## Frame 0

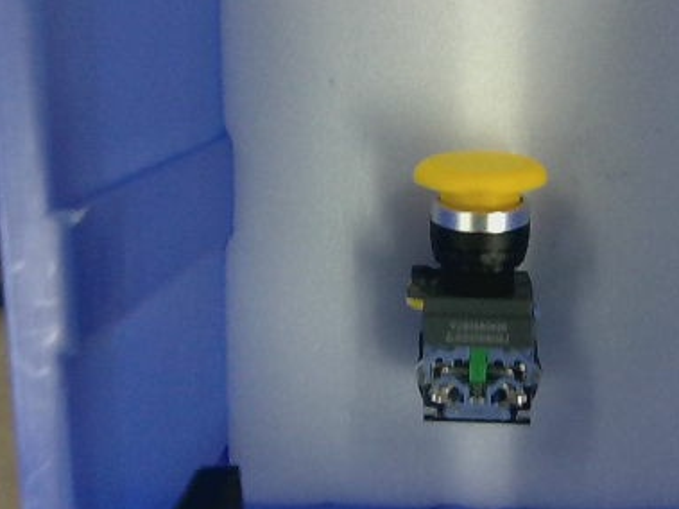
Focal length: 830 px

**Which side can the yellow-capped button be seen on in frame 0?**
right

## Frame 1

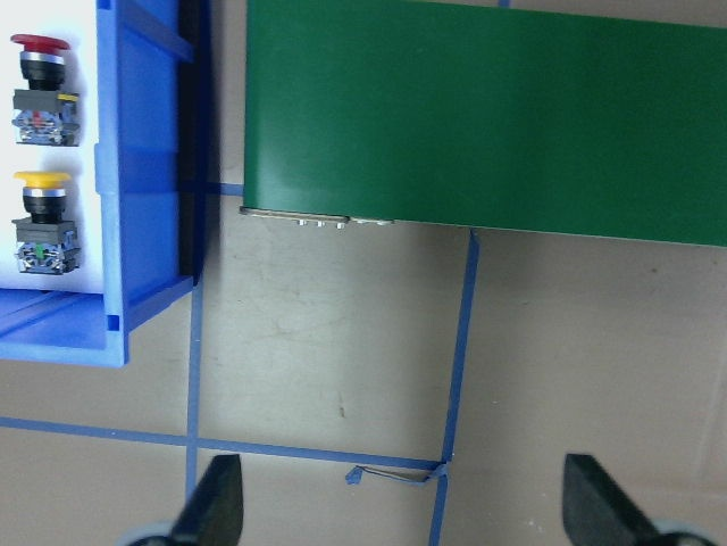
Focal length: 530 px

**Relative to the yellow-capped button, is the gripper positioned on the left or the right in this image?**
right

